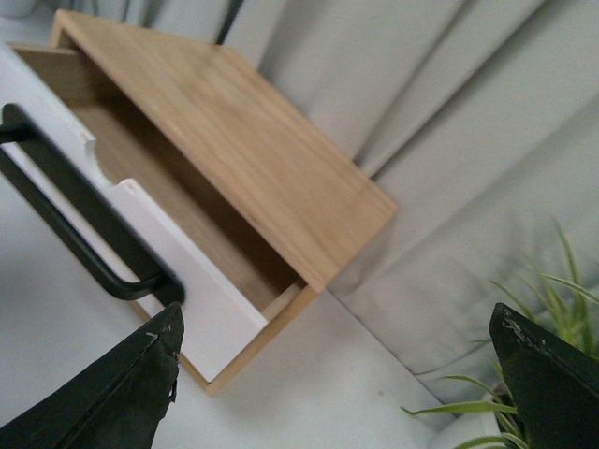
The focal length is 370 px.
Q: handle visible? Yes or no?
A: yes
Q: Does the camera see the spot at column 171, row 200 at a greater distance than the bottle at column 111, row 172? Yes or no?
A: not in the image
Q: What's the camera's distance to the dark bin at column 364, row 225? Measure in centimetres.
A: not in frame
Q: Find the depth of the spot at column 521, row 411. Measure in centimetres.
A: 8.7 cm
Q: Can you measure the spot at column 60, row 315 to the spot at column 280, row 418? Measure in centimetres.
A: 25.7 cm
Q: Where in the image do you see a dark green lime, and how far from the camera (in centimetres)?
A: not in the image
